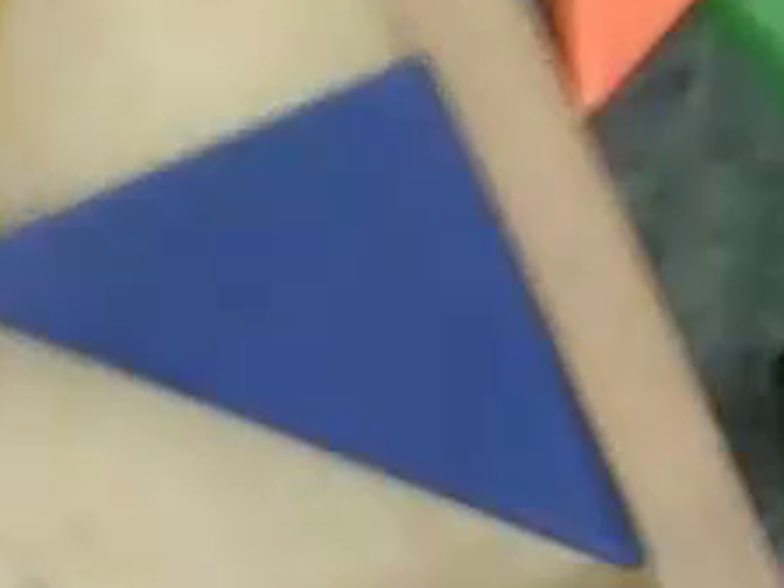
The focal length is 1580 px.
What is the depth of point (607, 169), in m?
0.15
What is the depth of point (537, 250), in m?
0.14
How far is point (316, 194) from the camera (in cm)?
13.5
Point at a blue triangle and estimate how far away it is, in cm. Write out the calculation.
Pixel: (313, 274)
Opposite edges: (271, 424), (409, 64)
Apparent size = √((409 − 271)² + (424 − 64)²) = 386 px
Real size ≈ 3.3 cm
Distance from the camera = focal length × real size ÷ apparent size = 1580 × 3.3 ÷ 386 = 13.5 cm
